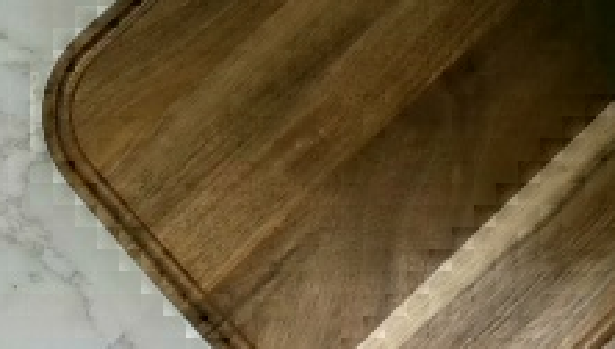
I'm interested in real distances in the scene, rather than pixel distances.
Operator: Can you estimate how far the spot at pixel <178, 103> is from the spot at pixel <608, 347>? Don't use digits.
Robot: twenty-six centimetres
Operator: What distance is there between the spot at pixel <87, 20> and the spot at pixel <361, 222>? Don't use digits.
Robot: twenty centimetres
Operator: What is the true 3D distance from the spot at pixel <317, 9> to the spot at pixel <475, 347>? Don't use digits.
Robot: twenty centimetres
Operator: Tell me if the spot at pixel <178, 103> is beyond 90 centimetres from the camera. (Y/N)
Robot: N
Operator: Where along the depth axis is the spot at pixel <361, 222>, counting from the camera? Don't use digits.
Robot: forty-four centimetres
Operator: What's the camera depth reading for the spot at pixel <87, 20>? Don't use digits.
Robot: fifty centimetres
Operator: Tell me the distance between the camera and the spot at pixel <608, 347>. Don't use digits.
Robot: forty-three centimetres
